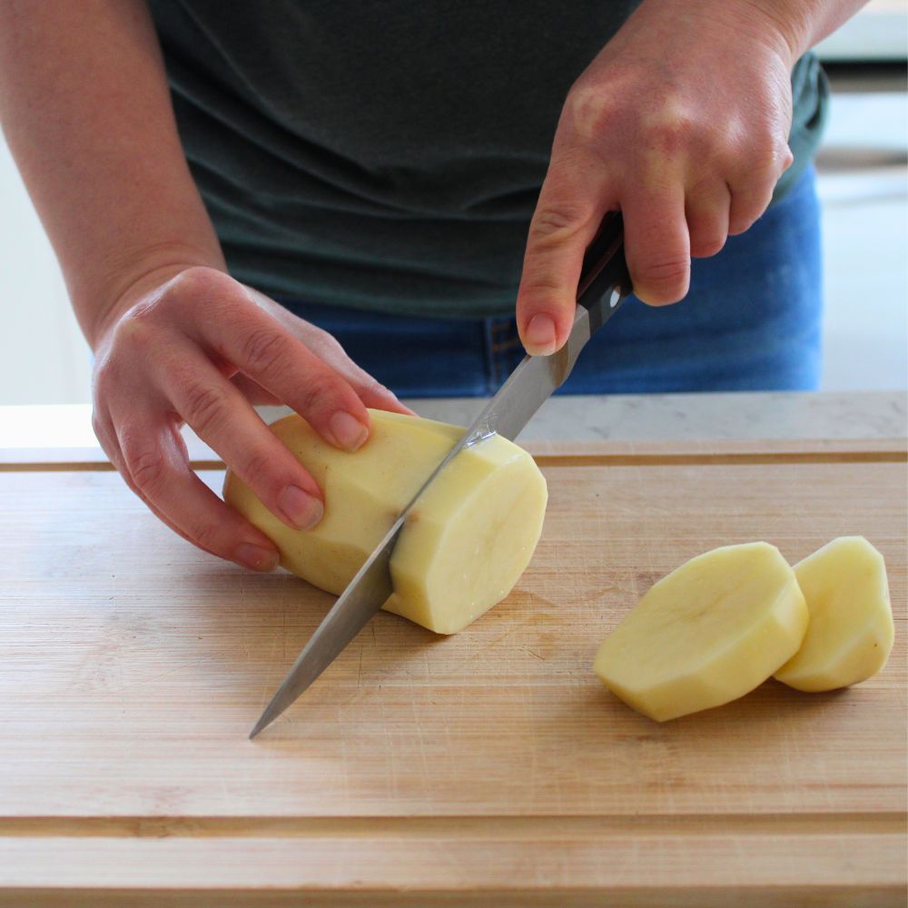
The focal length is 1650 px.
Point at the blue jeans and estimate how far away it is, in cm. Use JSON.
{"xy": [641, 339], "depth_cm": 74.8}
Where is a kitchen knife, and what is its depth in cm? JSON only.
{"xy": [492, 420], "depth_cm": 55.3}
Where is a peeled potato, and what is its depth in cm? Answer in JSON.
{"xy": [433, 536], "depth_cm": 52.2}
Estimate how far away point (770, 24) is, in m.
0.57
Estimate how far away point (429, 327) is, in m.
0.75
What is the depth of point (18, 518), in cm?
62.1
